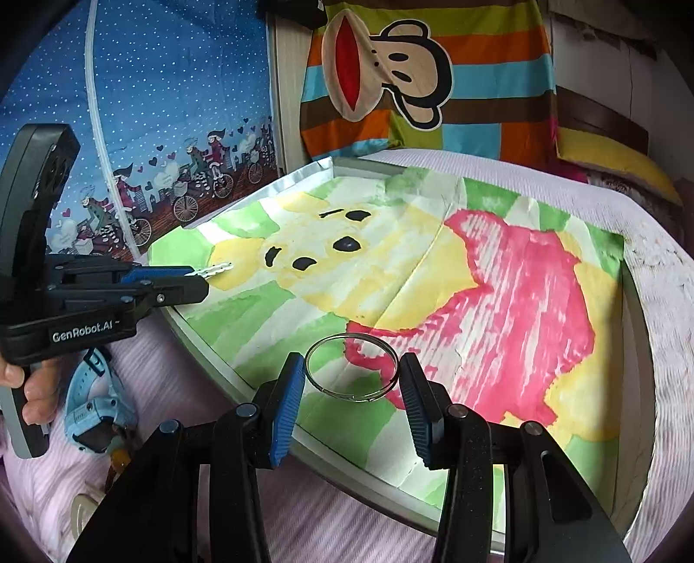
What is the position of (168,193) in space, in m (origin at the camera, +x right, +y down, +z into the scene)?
(-0.575, -0.317, 0.665)

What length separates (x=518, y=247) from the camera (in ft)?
0.63

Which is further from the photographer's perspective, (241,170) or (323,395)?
(241,170)

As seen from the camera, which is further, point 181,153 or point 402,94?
point 402,94

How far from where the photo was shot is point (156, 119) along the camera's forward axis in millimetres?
523

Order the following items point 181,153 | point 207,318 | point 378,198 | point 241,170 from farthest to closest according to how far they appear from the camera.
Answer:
1. point 241,170
2. point 181,153
3. point 378,198
4. point 207,318

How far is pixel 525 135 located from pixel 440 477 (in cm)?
133.4

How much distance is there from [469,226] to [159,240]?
0.26m

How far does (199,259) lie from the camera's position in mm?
197

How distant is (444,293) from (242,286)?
145 mm

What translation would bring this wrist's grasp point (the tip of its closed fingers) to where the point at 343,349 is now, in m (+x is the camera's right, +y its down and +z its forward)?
(-0.004, -0.005, 0.018)

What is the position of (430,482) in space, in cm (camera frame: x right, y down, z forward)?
(3.6, 8.3, 9.1)

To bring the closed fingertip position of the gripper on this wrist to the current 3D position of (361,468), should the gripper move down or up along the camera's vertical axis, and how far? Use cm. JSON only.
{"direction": "down", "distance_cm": 4.0}

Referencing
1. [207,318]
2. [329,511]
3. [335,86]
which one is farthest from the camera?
[335,86]

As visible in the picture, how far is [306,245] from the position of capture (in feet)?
0.72

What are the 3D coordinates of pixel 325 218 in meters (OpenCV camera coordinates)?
(-0.023, -0.072, 0.249)

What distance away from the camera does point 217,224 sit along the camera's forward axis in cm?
21.3

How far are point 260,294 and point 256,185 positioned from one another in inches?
40.11

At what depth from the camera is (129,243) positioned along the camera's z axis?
0.60m

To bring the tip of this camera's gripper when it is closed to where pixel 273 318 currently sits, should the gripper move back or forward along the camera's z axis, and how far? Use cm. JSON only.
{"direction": "forward", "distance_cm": 3.6}

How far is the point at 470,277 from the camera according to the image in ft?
0.60

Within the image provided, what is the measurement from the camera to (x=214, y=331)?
157mm

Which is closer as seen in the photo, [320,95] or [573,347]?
[573,347]

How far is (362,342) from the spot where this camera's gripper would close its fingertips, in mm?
23

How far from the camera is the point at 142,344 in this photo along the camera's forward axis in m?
0.15

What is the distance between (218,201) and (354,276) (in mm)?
895

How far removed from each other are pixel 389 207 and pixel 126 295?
9.14 inches
